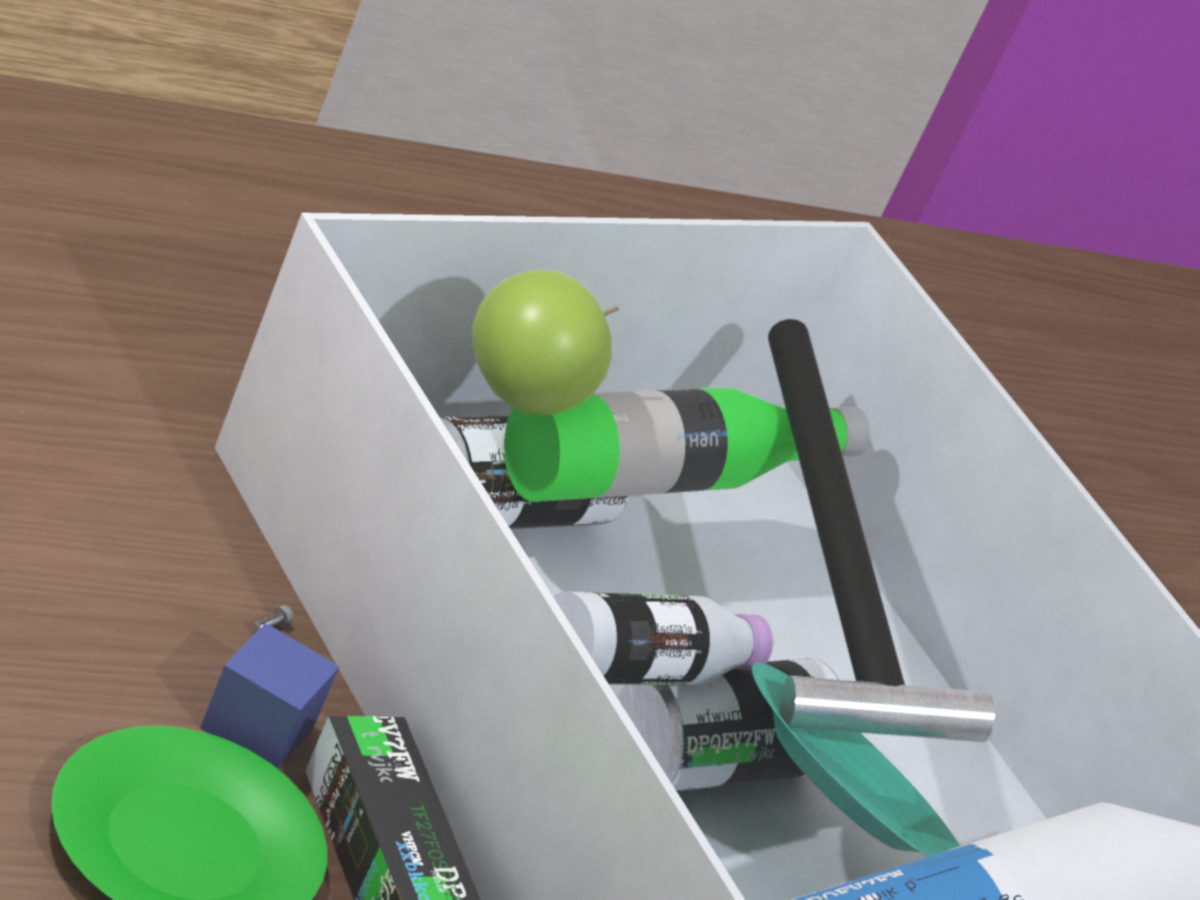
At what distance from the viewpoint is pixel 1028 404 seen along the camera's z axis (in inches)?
86.82

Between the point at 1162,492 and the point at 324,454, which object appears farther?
the point at 1162,492

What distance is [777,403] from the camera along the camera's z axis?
6.682 ft

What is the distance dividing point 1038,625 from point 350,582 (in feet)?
1.352

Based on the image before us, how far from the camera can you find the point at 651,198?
7.351 feet

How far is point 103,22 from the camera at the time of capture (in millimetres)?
3025

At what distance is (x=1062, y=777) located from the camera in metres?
1.825

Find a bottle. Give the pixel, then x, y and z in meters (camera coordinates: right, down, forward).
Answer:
[658, 443], at (0.033, -0.004, 1.802)

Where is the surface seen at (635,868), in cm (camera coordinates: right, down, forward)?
(1.7, 19.7, 149.0)

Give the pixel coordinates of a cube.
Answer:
(269, 695)

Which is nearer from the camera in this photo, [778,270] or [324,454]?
[324,454]

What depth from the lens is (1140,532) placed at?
6.976ft

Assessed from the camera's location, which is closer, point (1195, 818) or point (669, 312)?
point (1195, 818)

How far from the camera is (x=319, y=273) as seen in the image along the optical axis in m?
1.725

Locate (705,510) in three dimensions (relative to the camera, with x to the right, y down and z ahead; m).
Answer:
(0.065, 0.037, 1.957)

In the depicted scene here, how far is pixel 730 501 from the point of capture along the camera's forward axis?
1.975m

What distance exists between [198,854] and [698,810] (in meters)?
0.302

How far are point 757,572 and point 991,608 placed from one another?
147 mm

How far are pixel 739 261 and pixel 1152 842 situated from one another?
0.510 meters
